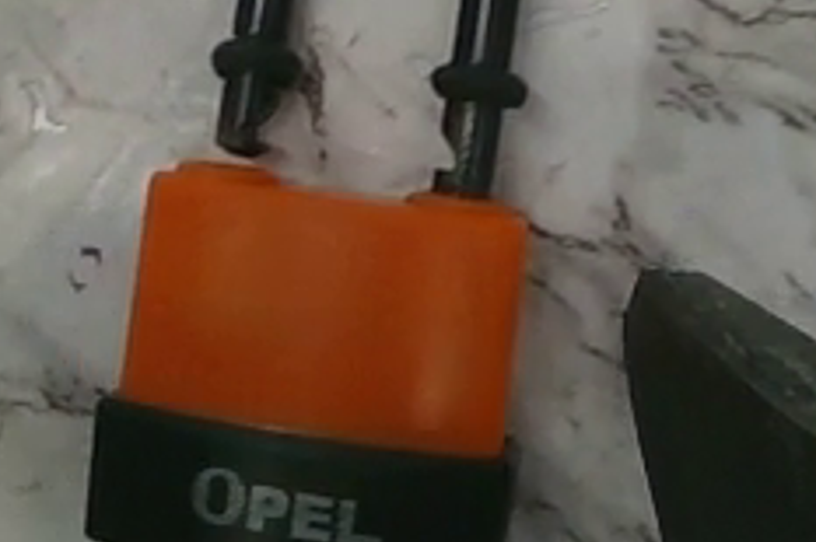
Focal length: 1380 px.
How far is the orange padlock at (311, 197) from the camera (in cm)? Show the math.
Real size ≈ 4.0 cm
Edges: (155, 176), (526, 227)
Size in pixels = sqrt((526 - 155)^2 + (227 - 176)^2) = 374 px
Depth = focal length * real size / size in pixels = 1380 * 4.0 / 374 = 14.8 cm
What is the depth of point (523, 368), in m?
0.160
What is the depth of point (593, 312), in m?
0.158
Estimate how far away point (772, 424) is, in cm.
10.5
